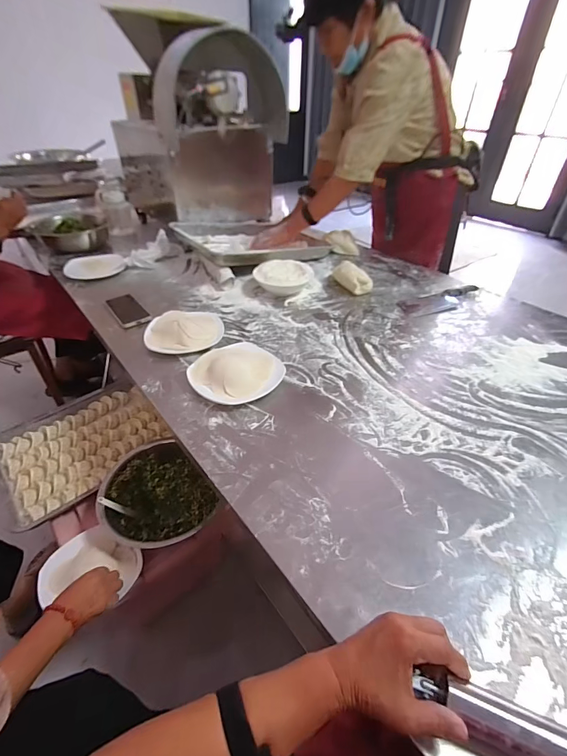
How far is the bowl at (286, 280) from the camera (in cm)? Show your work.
Endpoints: (252, 275), (313, 275)
Real size ~ 17.8 cm
Size in the image = 313 - 252 = 61 px
Focal length ~ 350 px
Depth = focal length * real size / size in the image = 350 * 17.8 / 61 = 102.1 cm
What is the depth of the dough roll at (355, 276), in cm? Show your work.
Endpoints: (335, 266), (371, 291)
Real size ~ 12.9 cm
Size in the image = sqrt((371 - 335)**2 + (291 - 266)**2) = 44 px
Depth = focal length * real size / size in the image = 350 * 12.9 / 44 = 102.6 cm
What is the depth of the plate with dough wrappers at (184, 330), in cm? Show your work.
Endpoints: (143, 332), (223, 332)
Real size ~ 18.9 cm
Size in the image = 223 - 143 = 80 px
Depth = focal length * real size / size in the image = 350 * 18.9 / 80 = 82.7 cm
